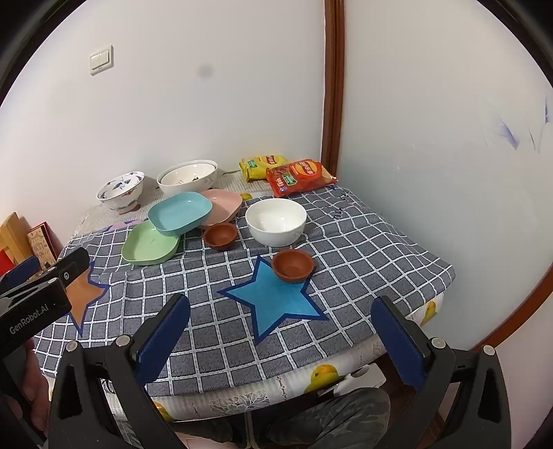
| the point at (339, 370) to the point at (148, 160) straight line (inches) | 31.0 |
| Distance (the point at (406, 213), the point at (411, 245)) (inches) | 4.9 |
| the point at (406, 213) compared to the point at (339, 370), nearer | point at (339, 370) |
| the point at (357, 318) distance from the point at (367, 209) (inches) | 12.6 |
